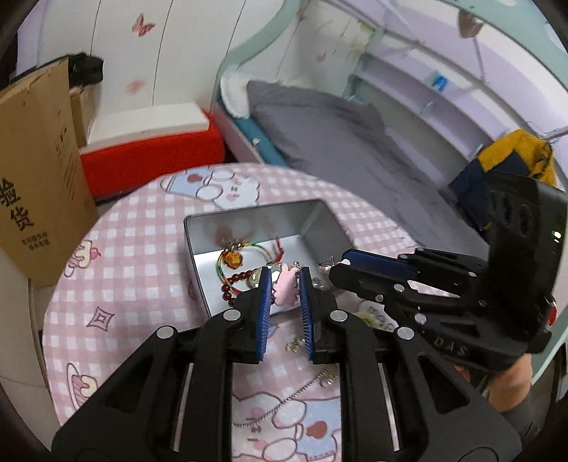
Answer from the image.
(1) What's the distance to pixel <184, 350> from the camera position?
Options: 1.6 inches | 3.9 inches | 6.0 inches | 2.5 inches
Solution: 2.5 inches
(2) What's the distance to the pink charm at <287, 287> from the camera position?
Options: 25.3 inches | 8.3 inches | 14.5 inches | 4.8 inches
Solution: 4.8 inches
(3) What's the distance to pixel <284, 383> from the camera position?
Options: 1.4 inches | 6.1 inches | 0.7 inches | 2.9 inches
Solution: 6.1 inches
